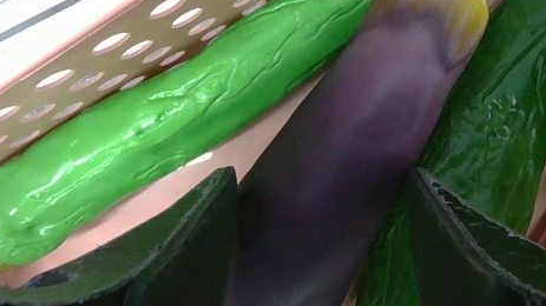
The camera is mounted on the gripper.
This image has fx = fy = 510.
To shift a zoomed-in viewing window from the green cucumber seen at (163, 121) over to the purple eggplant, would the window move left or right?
right
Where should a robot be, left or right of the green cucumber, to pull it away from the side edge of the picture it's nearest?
right
